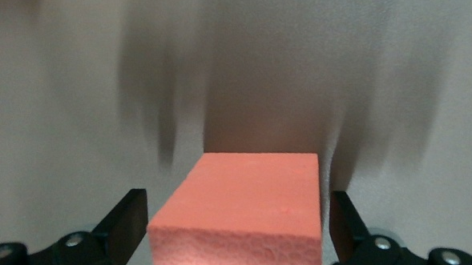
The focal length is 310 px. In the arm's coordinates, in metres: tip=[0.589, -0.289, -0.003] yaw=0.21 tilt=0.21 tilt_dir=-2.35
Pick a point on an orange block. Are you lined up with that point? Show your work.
Orange block: pixel (241, 215)
Where the gripper would land: (240, 203)
Offset right in the picture ~ 0.013 m
Offset up in the picture ~ 0.029 m, ignoring height (the point only appears below the landing spot because of the viewpoint)
Picture right, in the arm's axes = (cos(yaw), sin(yaw)) = (cos(0.21), sin(0.21)) = (0.978, 0.208)
Picture up, in the arm's axes = (-sin(yaw), cos(yaw)) = (-0.208, 0.978)
Move = offset right * picture right + offset up * picture up = 0.013 * (0.978, 0.208) + 0.029 * (-0.208, 0.978) = (0.007, 0.031) m
Goal = tip + move = (0.589, -0.289) + (0.007, 0.031) = (0.596, -0.258) m
Length of the move = sqrt(0.007**2 + 0.031**2) = 0.032 m
Lined up (within 0.02 m)? 0.032 >= 0.02, so no
